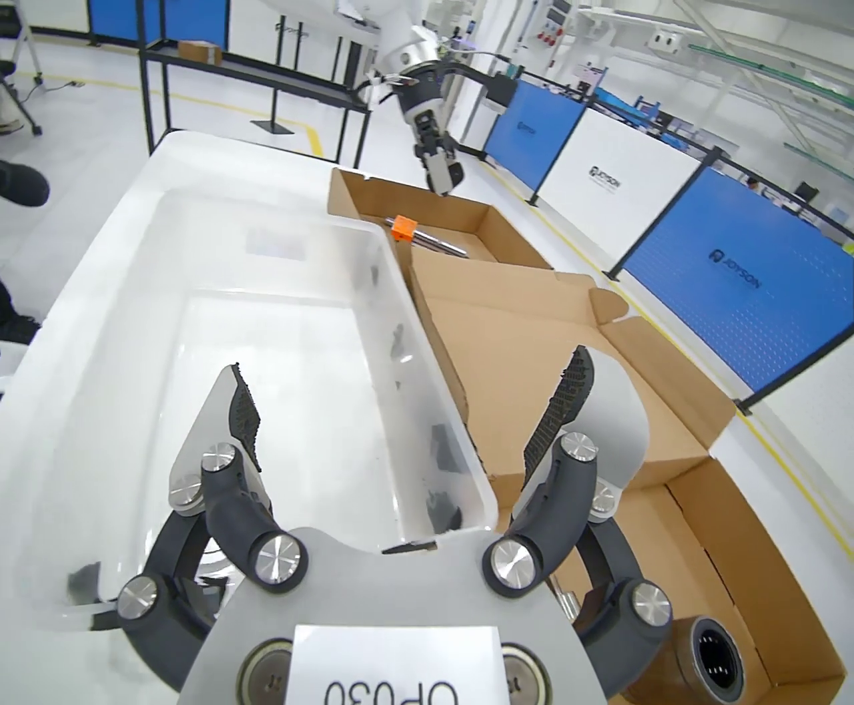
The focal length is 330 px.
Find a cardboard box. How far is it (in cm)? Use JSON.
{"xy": [205, 52], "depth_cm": 117.0}
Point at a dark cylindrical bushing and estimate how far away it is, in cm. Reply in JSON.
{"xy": [698, 667], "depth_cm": 16.8}
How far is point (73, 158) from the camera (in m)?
1.611
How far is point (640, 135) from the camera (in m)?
2.460
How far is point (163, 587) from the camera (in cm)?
6.4
